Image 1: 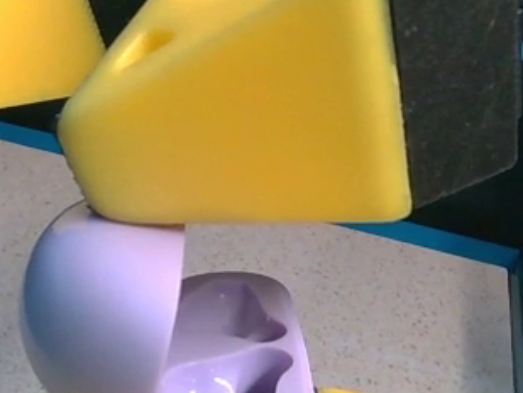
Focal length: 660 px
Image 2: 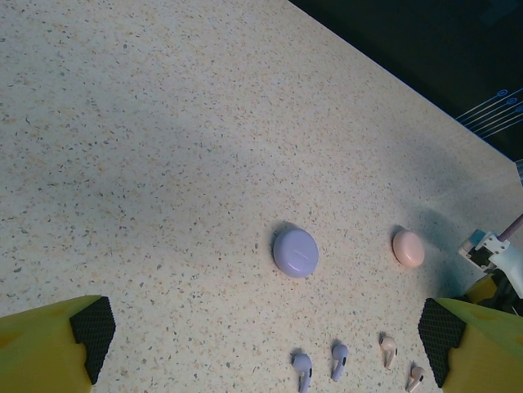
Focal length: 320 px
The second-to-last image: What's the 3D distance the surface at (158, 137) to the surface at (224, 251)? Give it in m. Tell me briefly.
Straight line: 0.589 m.
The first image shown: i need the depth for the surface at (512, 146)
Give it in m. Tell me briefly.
0.098 m, roughly.
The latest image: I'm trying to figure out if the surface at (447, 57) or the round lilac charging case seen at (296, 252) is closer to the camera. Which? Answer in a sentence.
That's the round lilac charging case seen at (296, 252).
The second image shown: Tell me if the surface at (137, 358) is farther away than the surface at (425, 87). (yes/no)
no
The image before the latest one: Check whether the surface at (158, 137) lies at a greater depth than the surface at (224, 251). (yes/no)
no
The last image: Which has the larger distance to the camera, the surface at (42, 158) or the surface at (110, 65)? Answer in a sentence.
The surface at (110, 65) is further away.
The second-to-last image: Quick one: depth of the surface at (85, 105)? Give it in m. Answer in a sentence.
Its depth is about 0.069 m.
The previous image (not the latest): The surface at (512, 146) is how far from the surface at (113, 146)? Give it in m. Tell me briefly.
0.060 m
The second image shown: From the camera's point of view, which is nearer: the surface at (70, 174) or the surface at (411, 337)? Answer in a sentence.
The surface at (70, 174) is nearer.
